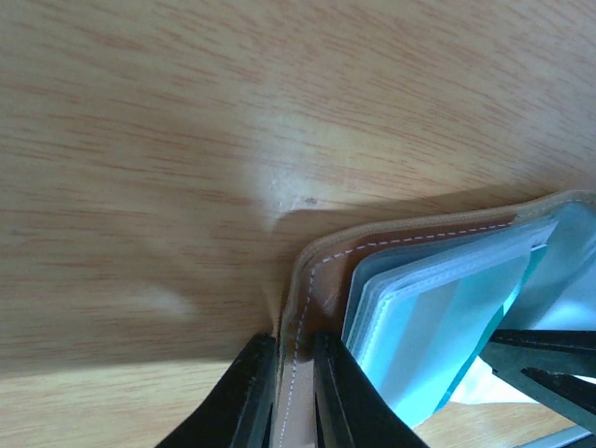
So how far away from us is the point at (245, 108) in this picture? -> 2.3 in
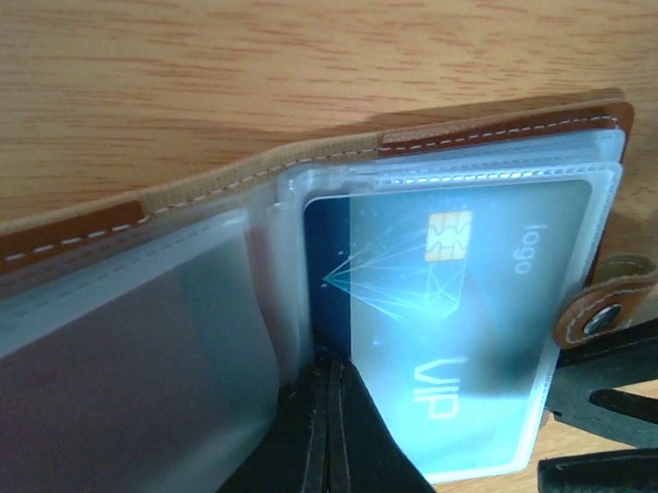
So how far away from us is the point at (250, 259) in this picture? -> 3.0 in
